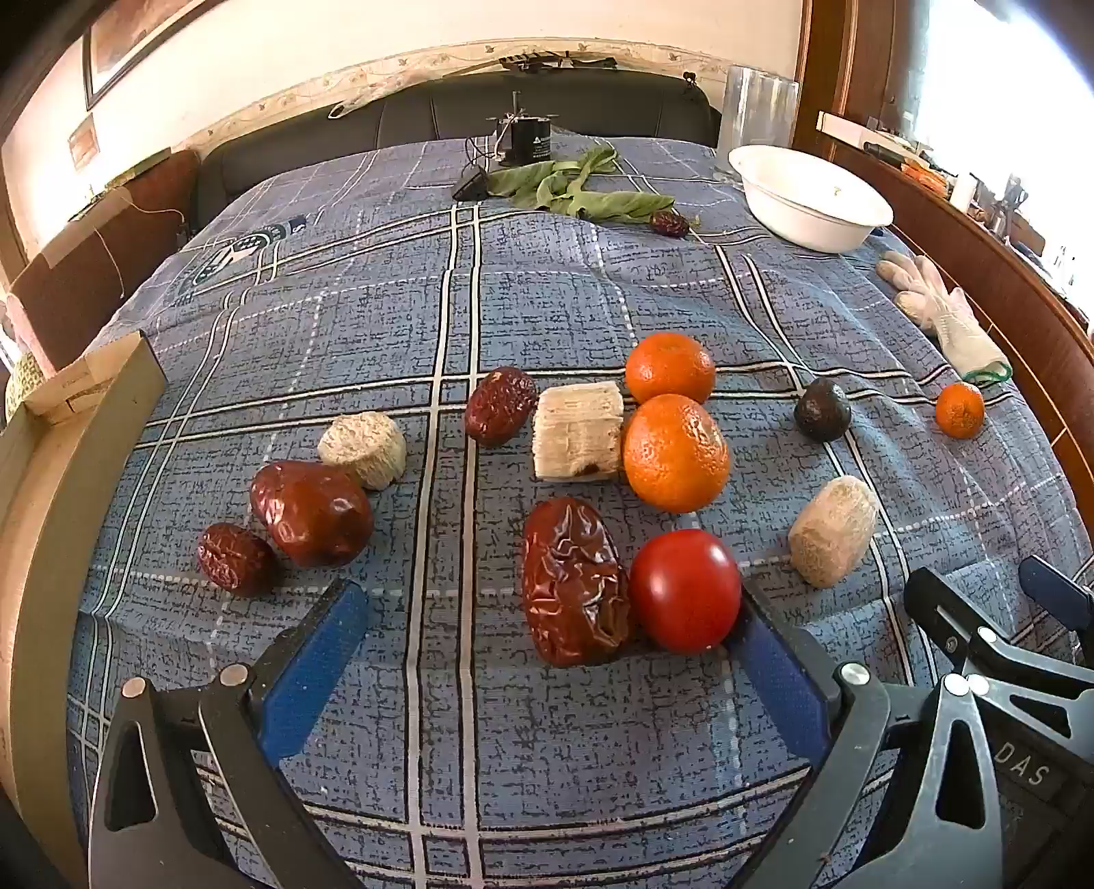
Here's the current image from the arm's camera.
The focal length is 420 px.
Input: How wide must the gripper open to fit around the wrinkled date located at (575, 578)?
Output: 24 millimeters
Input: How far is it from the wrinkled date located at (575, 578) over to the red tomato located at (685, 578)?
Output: 25 millimeters
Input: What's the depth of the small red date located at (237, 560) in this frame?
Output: 97 millimeters
